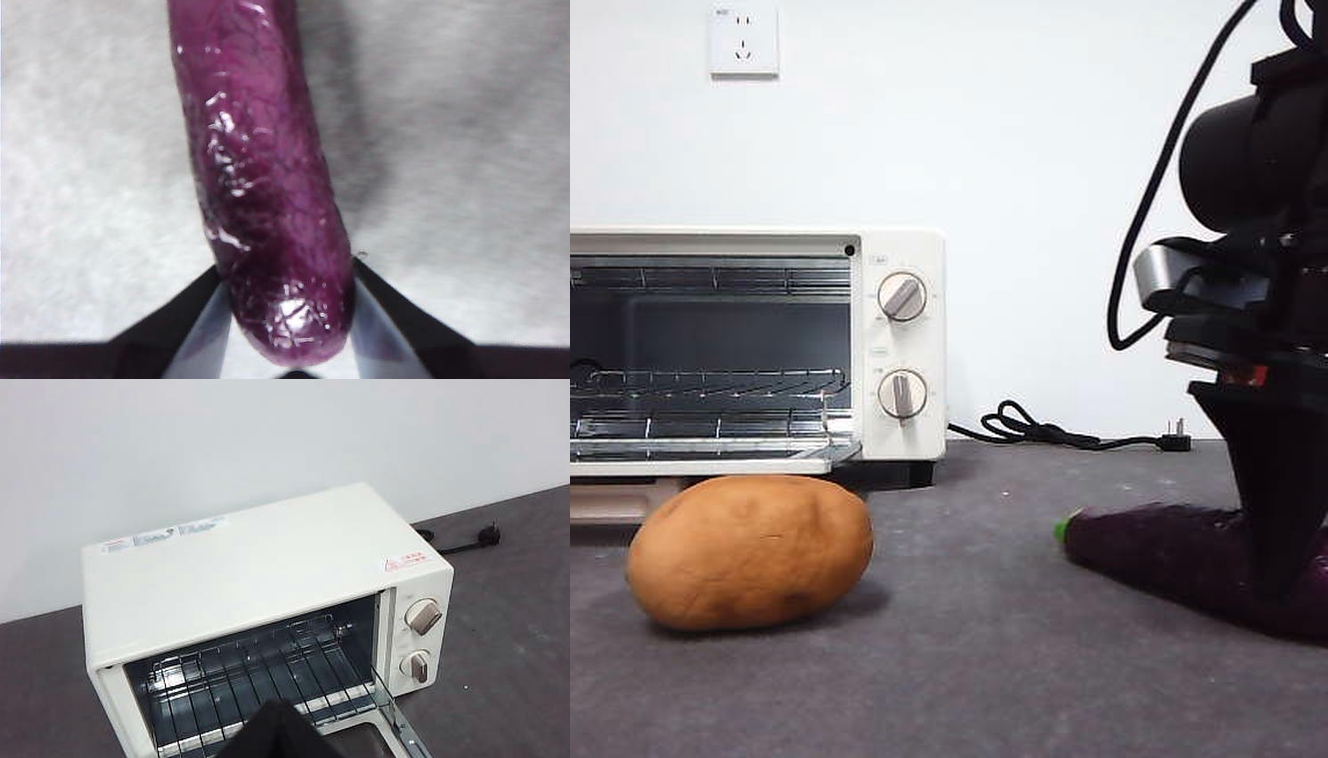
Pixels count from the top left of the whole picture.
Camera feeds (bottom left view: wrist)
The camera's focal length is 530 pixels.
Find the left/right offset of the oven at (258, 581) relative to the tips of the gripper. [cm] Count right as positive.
-2.0

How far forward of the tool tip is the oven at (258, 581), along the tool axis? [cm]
39.9

